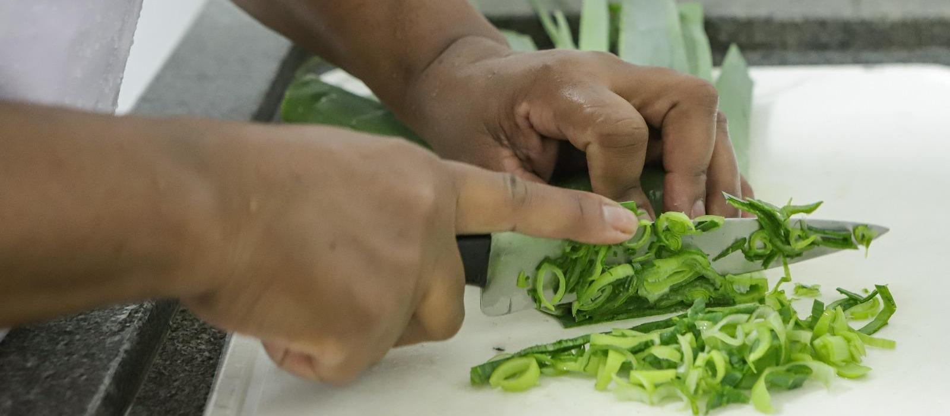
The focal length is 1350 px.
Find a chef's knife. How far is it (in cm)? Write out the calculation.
Location: (529, 252)
Edges: (465, 268), (886, 230)
Size in pixels = √((886 - 465)² + (268 - 230)²) = 423 px
True size ≈ 18.5 cm
Depth = focal length × true size / size in pixels = 1350 × 18.5 / 423 = 59.0 cm
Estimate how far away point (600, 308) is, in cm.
61.2
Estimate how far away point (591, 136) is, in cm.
62.8
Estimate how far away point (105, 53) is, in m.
0.612
